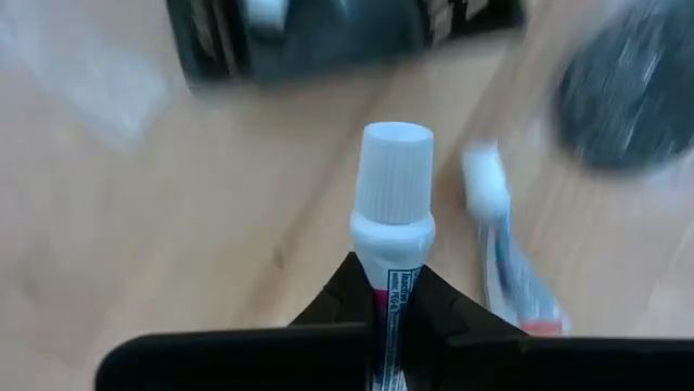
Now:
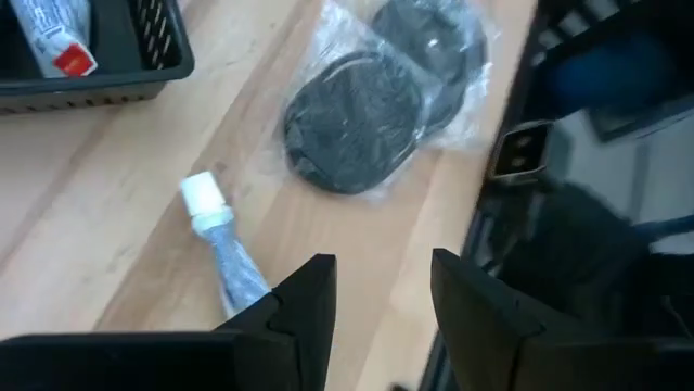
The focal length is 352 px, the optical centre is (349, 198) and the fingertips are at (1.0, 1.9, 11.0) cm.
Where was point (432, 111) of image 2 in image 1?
out of view
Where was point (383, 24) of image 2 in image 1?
out of view
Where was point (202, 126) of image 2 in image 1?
[472, 85]
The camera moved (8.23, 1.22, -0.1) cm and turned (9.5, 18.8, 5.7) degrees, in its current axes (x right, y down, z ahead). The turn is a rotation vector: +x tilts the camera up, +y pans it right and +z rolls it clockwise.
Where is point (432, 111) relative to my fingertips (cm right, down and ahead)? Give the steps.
Same point in image 1: out of view, so can't triangulate
Depth ≈ 25.7 cm
Right of the camera = (x - centre x) × depth / focal length = (432 - 349) × 25.7 / 352 = 6.1 cm
Down from the camera = (y - centre y) × depth / focal length = (111 - 198) × 25.7 / 352 = -6.4 cm
From the fingertips = (right, down, depth) - fingertips = (6.1, -6.4, 25.7) - (1.0, 1.9, 11.0) = (5.1, -8.3, 14.7) cm
Between the fingers? no
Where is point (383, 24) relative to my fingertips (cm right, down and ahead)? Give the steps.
Same point in image 1: out of view, so can't triangulate
Depth ≈ 25.7 cm
Right of the camera = (x - centre x) × depth / focal length = (383 - 349) × 25.7 / 352 = 2.5 cm
Down from the camera = (y - centre y) × depth / focal length = (24 - 198) × 25.7 / 352 = -12.7 cm
From the fingertips = (right, down, depth) - fingertips = (2.5, -12.7, 25.7) - (1.0, 1.9, 11.0) = (1.5, -14.6, 14.7) cm
Between the fingers? no
